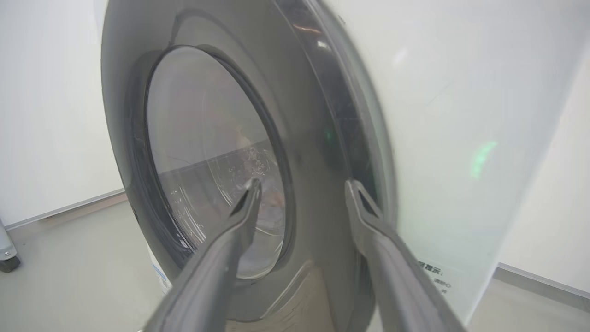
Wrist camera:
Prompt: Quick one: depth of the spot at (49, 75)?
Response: 29.3 inches.

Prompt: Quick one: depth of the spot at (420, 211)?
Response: 5.8 inches.

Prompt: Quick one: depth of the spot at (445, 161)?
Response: 5.1 inches.

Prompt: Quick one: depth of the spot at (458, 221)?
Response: 5.3 inches.

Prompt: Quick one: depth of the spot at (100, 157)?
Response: 36.0 inches.

